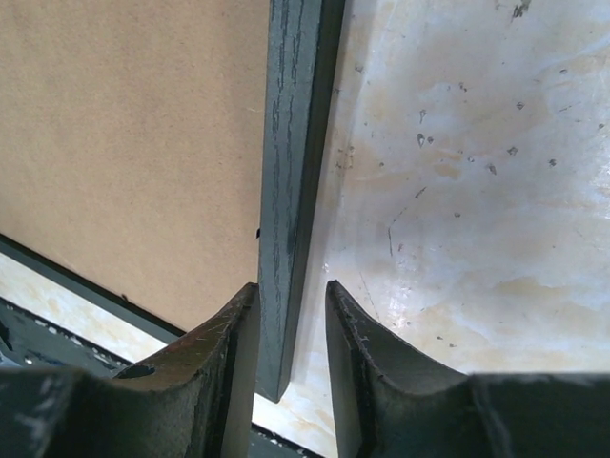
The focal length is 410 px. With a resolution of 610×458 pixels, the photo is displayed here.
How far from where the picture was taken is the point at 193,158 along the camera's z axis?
0.155m

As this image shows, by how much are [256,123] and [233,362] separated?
0.255 feet

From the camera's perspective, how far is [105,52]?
5.71 inches

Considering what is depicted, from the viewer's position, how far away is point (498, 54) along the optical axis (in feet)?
0.330

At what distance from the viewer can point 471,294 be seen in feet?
0.466

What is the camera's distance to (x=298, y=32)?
111mm

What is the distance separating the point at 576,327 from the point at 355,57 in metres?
0.109

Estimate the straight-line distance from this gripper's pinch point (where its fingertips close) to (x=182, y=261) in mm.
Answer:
71

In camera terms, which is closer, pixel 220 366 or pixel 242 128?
pixel 220 366

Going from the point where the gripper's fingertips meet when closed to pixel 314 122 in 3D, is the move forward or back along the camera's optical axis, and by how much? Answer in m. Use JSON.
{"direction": "back", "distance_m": 0.022}

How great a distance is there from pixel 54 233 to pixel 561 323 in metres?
0.256

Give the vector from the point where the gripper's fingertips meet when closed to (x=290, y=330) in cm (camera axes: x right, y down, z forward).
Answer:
(-0.2, 2.5, 3.9)

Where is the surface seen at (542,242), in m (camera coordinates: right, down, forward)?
(0.070, 0.004, 0.121)

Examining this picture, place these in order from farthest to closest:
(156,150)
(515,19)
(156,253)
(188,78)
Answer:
1. (156,253)
2. (156,150)
3. (188,78)
4. (515,19)

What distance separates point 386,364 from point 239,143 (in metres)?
0.092

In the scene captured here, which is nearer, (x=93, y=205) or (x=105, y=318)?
(x=93, y=205)

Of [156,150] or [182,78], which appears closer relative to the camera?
[182,78]

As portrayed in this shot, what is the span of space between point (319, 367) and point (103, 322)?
18.6 cm

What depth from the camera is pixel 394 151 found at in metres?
0.127

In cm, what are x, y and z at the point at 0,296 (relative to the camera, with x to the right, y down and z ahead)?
(-29.3, 6.5, 39.1)

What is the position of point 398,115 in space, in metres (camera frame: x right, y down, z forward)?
(0.027, -0.033, 0.120)

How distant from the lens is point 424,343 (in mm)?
165

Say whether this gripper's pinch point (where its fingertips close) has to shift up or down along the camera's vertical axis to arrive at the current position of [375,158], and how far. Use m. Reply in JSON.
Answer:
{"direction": "up", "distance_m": 0.044}

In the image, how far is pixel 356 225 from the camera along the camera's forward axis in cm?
14.9

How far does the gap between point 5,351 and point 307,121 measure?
0.505 metres

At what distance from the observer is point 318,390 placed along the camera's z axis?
0.722 ft

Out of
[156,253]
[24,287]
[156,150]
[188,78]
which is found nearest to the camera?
[188,78]
